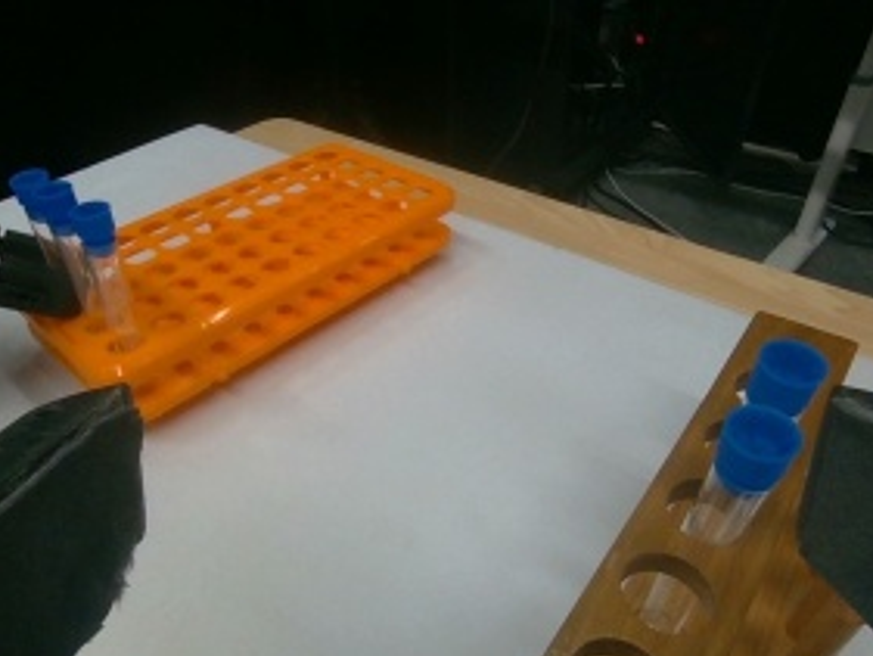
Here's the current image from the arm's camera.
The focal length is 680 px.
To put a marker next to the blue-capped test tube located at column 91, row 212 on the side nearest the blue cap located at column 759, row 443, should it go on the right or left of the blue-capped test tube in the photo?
Right.
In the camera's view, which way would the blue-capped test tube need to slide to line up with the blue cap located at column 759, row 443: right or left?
Right.
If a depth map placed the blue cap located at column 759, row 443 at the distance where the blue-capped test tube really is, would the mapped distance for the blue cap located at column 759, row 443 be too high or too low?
Too high.
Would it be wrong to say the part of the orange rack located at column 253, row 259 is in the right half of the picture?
Yes.
